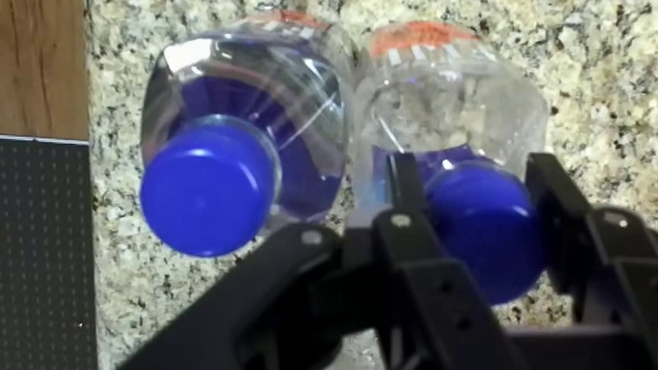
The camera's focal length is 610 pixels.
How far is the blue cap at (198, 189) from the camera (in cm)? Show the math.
Actual size ≈ 3.0 cm
Edge pixels: (141, 189), (275, 189)
Apparent size = 275 - 141 = 134 px
Depth = focal length · actual size / apparent size = 610 · 3.0 / 134 = 13.7 cm
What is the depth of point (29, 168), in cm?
121.8
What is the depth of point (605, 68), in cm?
31.5
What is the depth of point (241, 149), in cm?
14.0
